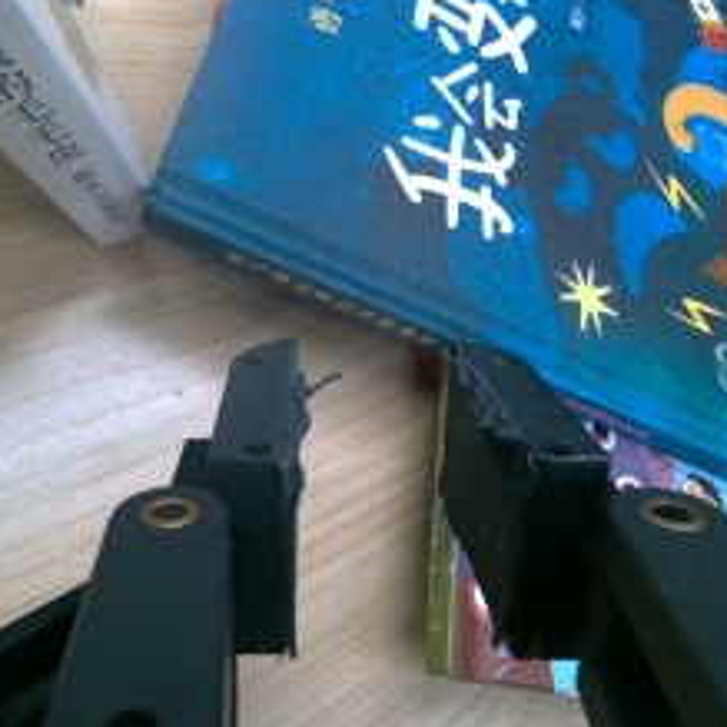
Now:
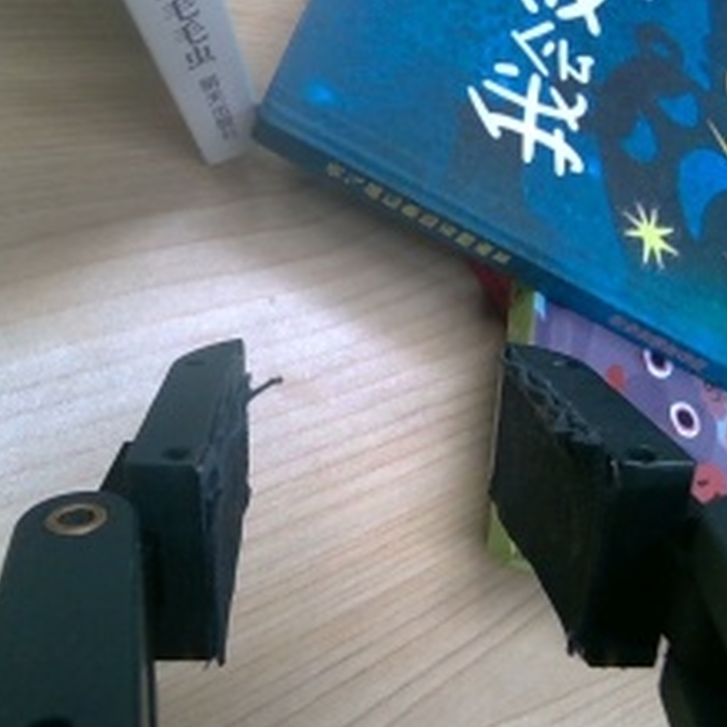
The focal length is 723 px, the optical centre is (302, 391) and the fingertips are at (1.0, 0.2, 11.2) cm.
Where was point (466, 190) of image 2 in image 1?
[384, 268]
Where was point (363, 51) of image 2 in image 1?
[265, 116]
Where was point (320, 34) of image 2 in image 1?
[215, 101]
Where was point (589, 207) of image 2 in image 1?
[521, 272]
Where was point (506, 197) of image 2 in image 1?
[429, 271]
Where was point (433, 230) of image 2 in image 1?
[351, 313]
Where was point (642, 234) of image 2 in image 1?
[578, 296]
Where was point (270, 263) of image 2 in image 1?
[179, 352]
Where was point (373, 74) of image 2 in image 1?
[276, 142]
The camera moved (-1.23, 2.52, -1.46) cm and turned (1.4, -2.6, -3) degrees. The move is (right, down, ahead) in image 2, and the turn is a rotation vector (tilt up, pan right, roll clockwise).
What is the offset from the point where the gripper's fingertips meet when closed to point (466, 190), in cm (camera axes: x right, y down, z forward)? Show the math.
In image 1: (384, 268)
Lens distortion: small
Corrected for the turn = (384, 268) rotated by (-1.4, 2.6, 3) degrees = (423, 291)
Disparity in y = 291 - 190 = 101 px
Pixels from centre = 291 - 391 = -100 px
Depth = (focal length · move down - pixels from centre · move ahead) / disparity = (723 · 2.52 - (-100) · (-1.46)) / 101 = (1821.96 - 146) / 101 = 1675.96 / 101 = 16.6 cm
Right of the camera = (x - centre x) · depth / focal length = (466 - 302) · 16.6 / 723 = 3.8 cm
Down from the camera = (y - centre y) · depth / focal length = (190 - 391) · 16.6 / 723 = -4.6 cm
Offset = (right, down, depth) - fingertips = (3.8, -4.6, 16.6) - (1.0, 0.2, 11.2) = (2.8, -4.8, 5.4) cm
Is that point where the fingertips would close? no
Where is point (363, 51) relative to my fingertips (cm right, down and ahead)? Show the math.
In image 1: (265, 116)
Lens distortion: small
Corrected for the turn = (265, 116) rotated by (-1.4, 2.6, 3) degrees = (312, 136)
Disparity in y = 136 - 51 = 85 px
Pixels from centre = 136 - 391 = -255 px
Depth = (focal length · move down - pixels from centre · move ahead) / disparity = (723 · 2.52 - (-255) · (-1.46)) / 85 = (1821.96 - 372.3) / 85 = 1449.66 / 85 = 17.1 cm
Right of the camera = (x - centre x) · depth / focal length = (363 - 302) · 17.1 / 723 = 1.4 cm
Down from the camera = (y - centre y) · depth / focal length = (51 - 391) · 17.1 / 723 = -8.0 cm
Offset = (right, down, depth) - fingertips = (1.4, -8.0, 17.1) - (1.0, 0.2, 11.2) = (0.4, -8.2, 5.9) cm
Is that point where the fingertips would close? no
